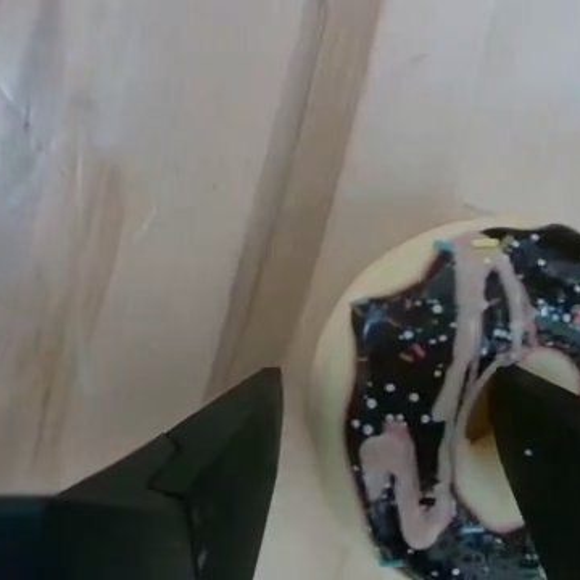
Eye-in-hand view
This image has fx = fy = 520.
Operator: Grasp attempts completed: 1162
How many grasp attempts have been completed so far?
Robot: So far, 1162 grasp attempts have been completed.
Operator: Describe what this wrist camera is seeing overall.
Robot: A donut with dark icing, pale pink drizzle and colorful sprinkles lies on a light wooden surface, partly cut off at the right edge. Two black gripper fingers come in from the bottom and right, with one reaching over the donut's hole.
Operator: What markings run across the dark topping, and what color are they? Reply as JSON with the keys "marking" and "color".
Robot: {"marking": "wavy drizzle lines", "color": "pale pink"}
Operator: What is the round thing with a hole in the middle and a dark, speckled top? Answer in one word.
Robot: Donut
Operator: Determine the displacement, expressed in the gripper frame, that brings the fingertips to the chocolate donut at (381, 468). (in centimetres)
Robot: Looks like 0 centimeters to the left, 1 centimeter down and 2 centimeters back.
